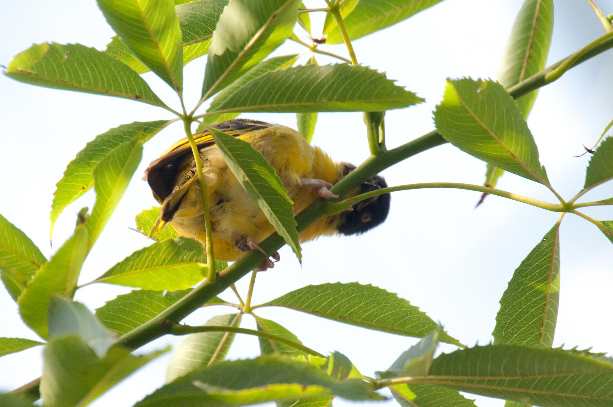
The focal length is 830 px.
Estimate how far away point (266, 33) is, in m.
0.364
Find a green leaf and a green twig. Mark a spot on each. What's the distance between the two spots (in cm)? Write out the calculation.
Green leaf: pixel (319, 91), depth: about 35.9 cm
Green twig: pixel (456, 186), depth: about 38.2 cm
Difference in the image plane: about 7.5 cm
Depth difference = 38.2 - 35.9 = 2.3 cm
Distance = sqrt(difference in the image plane^2 + depth difference^2) = sqrt(7.5^2 + 2.3^2) = 7.8 cm
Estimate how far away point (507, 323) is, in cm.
40.2
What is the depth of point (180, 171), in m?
0.513
